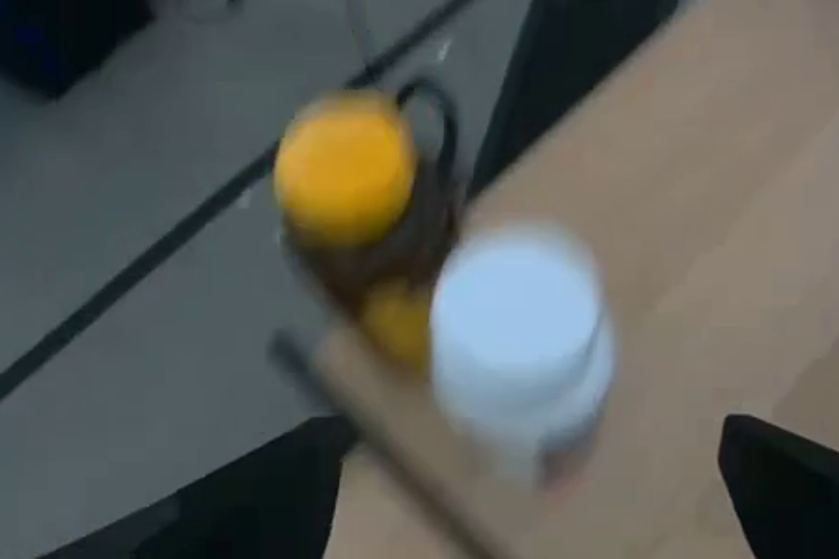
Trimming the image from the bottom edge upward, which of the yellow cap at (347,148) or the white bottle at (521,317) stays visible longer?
the yellow cap
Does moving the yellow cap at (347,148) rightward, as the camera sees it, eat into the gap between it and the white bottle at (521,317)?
yes
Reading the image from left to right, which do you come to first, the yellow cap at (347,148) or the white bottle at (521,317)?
the yellow cap
